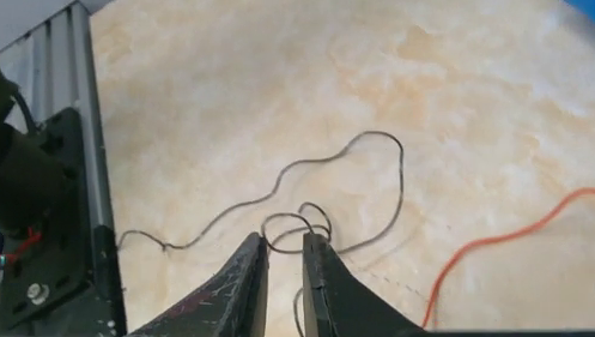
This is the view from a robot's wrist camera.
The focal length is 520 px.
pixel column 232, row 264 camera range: 11.7 cm.
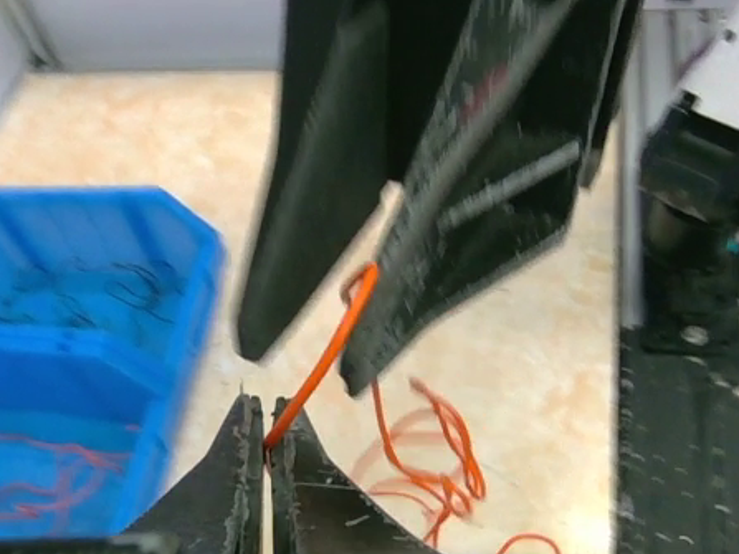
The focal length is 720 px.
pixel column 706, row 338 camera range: 56.7 cm.
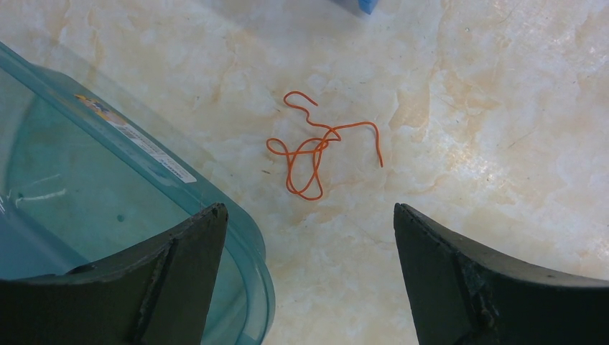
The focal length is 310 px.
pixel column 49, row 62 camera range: 31.1 cm.
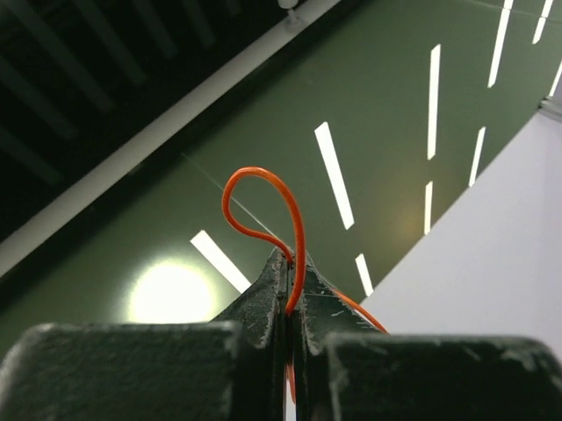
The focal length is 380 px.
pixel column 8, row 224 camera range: 134.7 cm.
